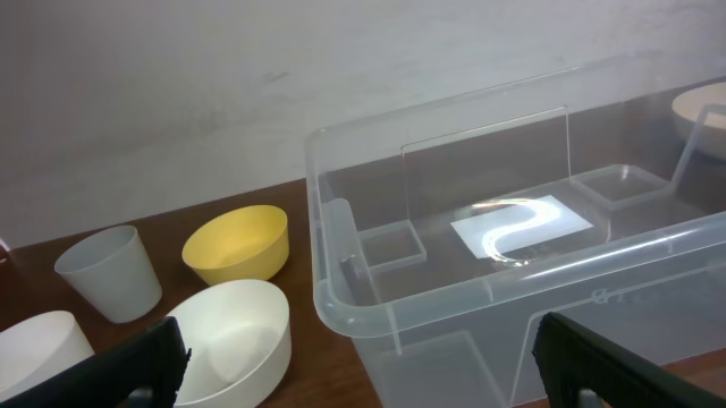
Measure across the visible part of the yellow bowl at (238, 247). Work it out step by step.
True span ≈ 11.3 cm
Edges: (183, 250), (287, 239)
Apparent span = √((287 - 183)² + (250 - 239)²) = 105 px
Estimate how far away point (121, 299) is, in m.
0.376
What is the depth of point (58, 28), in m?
0.505
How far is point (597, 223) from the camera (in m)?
0.370
